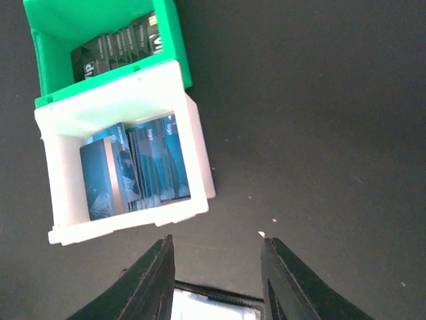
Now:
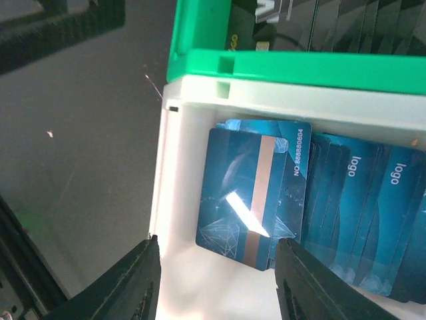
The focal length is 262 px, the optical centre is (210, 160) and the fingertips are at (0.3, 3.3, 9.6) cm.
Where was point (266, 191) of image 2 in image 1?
[114, 166]
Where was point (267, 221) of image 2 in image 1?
[120, 182]
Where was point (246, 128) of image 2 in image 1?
[96, 138]
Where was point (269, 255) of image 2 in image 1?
[128, 200]
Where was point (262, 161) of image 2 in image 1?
[107, 152]
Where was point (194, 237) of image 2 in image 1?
[87, 216]
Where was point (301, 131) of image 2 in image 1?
[119, 127]
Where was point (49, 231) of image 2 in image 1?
out of view
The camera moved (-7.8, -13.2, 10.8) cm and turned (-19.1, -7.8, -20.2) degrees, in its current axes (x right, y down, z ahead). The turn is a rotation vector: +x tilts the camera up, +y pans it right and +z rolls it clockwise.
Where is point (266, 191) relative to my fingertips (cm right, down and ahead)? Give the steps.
Match in image 1: (114, 166)
Lens distortion: small
With the camera's turn undone = (114, 166) rotated by (19.1, 7.8, 20.2) degrees = (167, 50)
Disparity in y = 50 − 191 = -141 px
Pixels from centre = 50 − 160 = -110 px
Depth = (focal length × move down − pixels from centre × move ahead) ÷ disparity = (262 × (-13.2) − (-110) × 10.8) ÷ (-141) = (-3458.4 − (-1188)) ÷ (-141) = -2270.4 ÷ (-141) = 16.1 cm
Right of the camera = (x − centre x) × depth ÷ focal length = (266 − 210) × 16.1 ÷ 262 = 3.4 cm
Down from the camera = (y − centre y) × depth ÷ focal length = (191 − 160) × 16.1 ÷ 262 = 1.9 cm
From the fingertips = (right, down, depth) − fingertips = (3.4, 1.9, 16.1) − (0.3, 3.3, 9.6) = (3.1, -1.4, 6.5) cm
Would the fingertips close on that exact spot? no
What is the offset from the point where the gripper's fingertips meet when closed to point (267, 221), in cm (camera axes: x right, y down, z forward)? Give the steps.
Match in image 1: (120, 182)
Lens distortion: small
With the camera's turn undone = (120, 182) rotated by (19.1, 7.8, 20.2) degrees = (168, 69)
Disparity in y = 69 − 221 = -152 px
Pixels from centre = 69 − 160 = -91 px
Depth = (focal length × move down − pixels from centre × move ahead) ÷ disparity = (262 × (-13.2) − (-91) × 10.8) ÷ (-152) = (-3458.4 − (-982.8)) ÷ (-152) = -2475.6 ÷ (-152) = 16.3 cm
Right of the camera = (x − centre x) × depth ÷ focal length = (267 − 210) × 16.3 ÷ 262 = 3.5 cm
Down from the camera = (y − centre y) × depth ÷ focal length = (221 − 160) × 16.3 ÷ 262 = 3.8 cm
From the fingertips = (right, down, depth) − fingertips = (3.5, 3.8, 16.3) − (0.3, 3.3, 9.6) = (3.2, 0.5, 6.7) cm
Would the fingertips close on that exact spot? no
